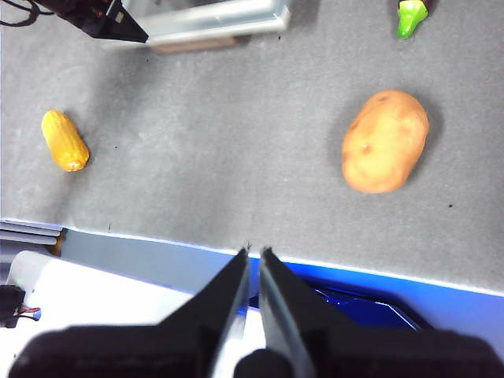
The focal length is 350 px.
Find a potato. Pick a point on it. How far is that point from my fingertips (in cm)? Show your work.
Where the fingertips would meet: pixel (257, 256), depth ≈ 13.4 cm
Potato: pixel (385, 141), depth ≈ 28.4 cm
Ahead = object depth - fingertip depth = 28.4 - 13.4 = 15.0 cm
Right of the fingertips ≈ 10.2 cm
Down from the fingertips ≈ -6.3 cm
Total distance = √(ahead² + right² + down²) = √(15.0² + 10.2² + (-6.3)²) = 19.2 cm
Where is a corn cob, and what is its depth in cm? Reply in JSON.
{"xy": [65, 141], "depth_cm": 52.2}
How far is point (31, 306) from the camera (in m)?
0.519
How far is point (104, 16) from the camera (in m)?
0.397
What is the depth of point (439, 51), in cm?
33.8
